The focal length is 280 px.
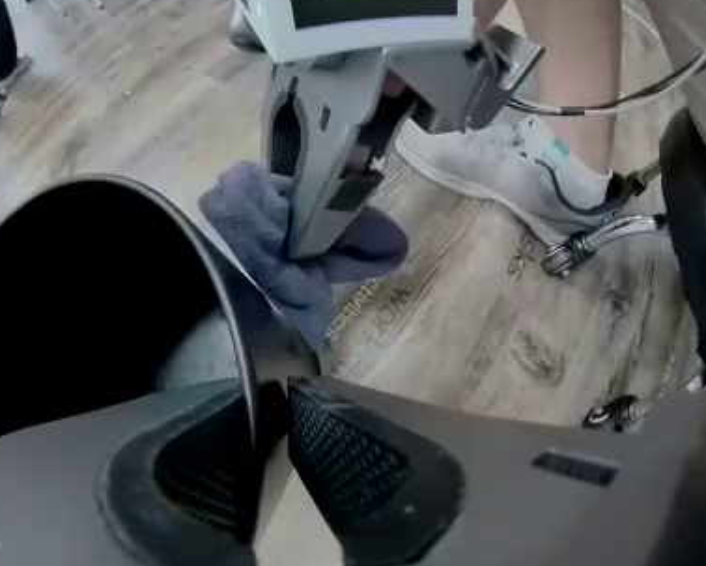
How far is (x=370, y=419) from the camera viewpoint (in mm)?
84

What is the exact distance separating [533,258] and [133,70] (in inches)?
37.29

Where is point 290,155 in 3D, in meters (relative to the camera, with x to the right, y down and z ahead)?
(-0.036, -0.079, 0.160)

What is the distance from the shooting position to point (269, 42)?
0.051 meters

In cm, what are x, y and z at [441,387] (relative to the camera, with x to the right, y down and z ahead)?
(10.1, 11.6, 32.0)

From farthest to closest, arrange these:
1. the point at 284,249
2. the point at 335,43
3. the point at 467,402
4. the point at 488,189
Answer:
1. the point at 488,189
2. the point at 467,402
3. the point at 284,249
4. the point at 335,43

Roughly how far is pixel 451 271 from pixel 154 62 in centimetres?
81.9

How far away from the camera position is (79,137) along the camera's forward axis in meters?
0.394

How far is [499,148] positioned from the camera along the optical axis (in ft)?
1.020

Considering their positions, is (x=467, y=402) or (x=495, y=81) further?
(x=467, y=402)

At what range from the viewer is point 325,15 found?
0.050 m

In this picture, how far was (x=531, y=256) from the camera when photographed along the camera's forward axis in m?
0.363

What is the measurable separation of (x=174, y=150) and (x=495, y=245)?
1.707 feet

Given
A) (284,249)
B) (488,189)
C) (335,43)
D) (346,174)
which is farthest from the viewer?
(488,189)

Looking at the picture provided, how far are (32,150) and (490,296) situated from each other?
41.59 inches

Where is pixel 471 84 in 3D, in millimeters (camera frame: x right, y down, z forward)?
(46, -67, 86)

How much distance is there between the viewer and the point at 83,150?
383 millimetres

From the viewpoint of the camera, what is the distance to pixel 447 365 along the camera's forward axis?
326 millimetres

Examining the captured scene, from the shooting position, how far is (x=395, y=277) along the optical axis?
350mm

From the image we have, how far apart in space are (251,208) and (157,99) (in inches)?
22.40

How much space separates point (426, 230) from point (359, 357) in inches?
7.00

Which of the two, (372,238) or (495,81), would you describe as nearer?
(495,81)

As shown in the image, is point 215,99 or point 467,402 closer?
point 467,402
